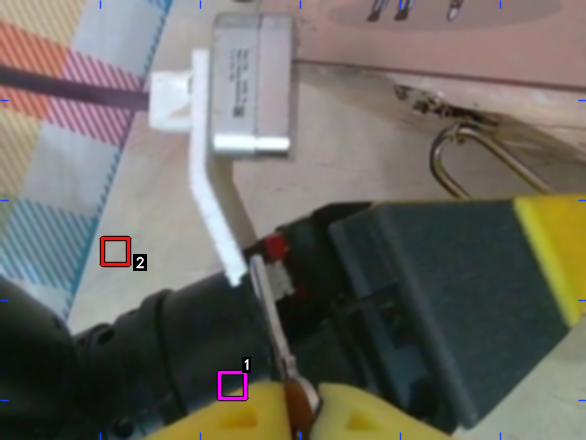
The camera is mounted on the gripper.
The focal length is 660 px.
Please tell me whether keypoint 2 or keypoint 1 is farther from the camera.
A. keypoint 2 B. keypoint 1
A.
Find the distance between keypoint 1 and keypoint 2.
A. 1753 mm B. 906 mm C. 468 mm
C.
